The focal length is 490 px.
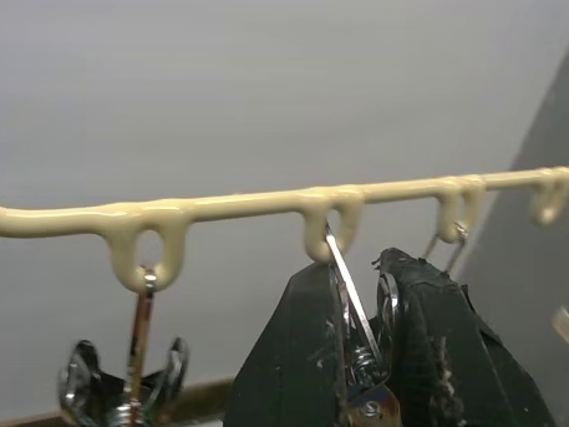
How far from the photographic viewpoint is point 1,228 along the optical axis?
87 millimetres

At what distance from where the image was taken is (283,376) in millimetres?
65

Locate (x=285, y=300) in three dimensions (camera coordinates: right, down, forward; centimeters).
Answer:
(0.0, 1.4, 8.1)

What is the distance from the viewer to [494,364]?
66mm

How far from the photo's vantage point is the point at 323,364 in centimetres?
6.5

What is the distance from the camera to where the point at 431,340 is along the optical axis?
0.224ft

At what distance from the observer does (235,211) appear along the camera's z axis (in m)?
0.09

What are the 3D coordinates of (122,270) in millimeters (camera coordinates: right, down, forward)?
(-32, 11, 98)

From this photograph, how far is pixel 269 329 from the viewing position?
7.5cm

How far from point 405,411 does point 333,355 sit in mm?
18

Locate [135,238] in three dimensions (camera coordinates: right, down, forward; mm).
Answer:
(-28, 5, 95)

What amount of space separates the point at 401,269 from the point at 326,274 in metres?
0.01

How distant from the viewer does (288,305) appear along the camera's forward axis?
79 millimetres

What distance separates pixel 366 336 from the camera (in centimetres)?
8.4
